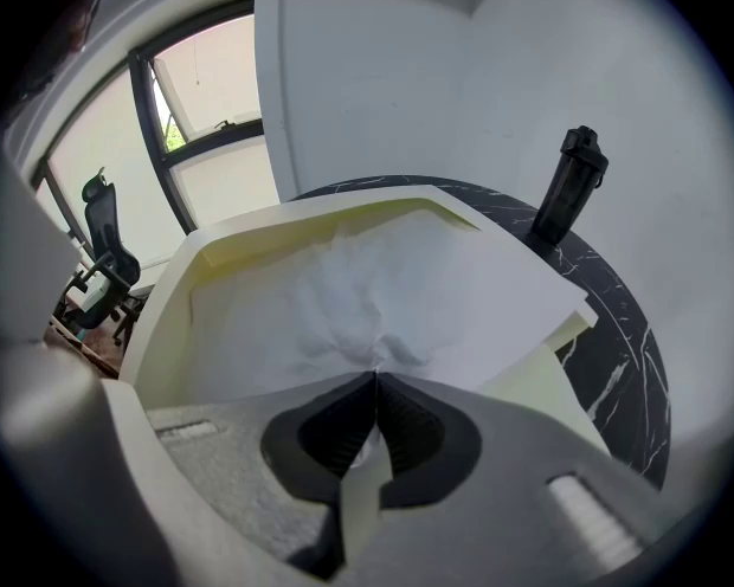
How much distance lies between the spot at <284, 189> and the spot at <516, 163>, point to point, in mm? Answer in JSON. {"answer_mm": 1174}
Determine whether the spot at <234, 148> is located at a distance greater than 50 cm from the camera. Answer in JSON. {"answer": true}
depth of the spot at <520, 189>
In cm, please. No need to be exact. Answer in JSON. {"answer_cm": 54}
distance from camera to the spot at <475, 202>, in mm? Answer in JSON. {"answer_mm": 328}
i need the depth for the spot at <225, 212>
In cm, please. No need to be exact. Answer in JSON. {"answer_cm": 117}
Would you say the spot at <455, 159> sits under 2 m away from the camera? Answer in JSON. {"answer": true}
